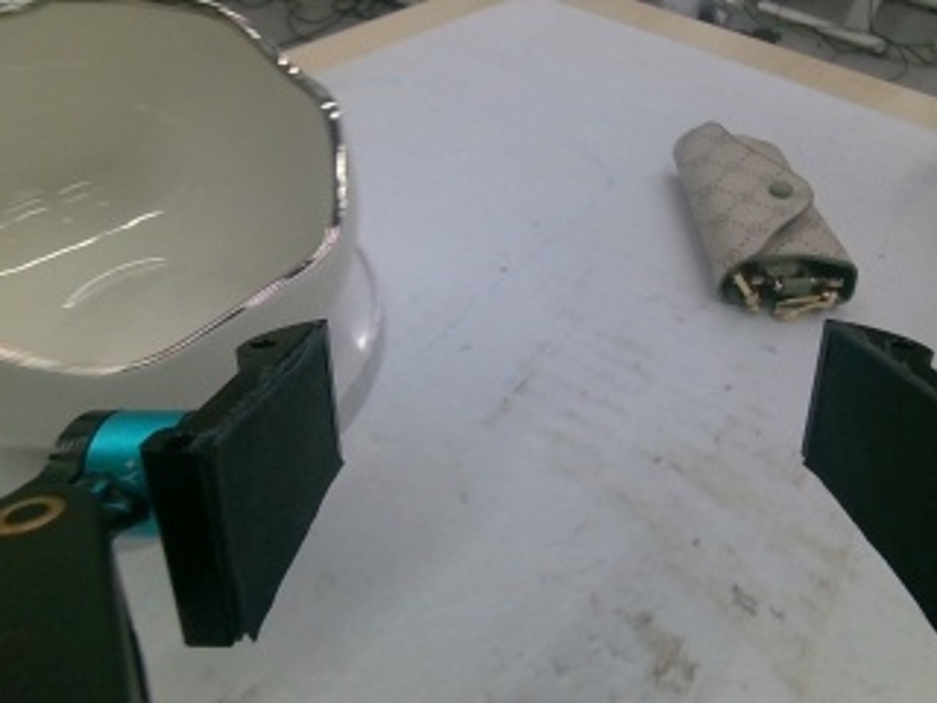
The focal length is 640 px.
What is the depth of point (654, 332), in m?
0.262
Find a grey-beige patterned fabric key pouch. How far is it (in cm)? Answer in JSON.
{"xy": [780, 262], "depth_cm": 26.9}
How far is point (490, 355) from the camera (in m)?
0.243
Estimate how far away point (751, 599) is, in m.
0.187
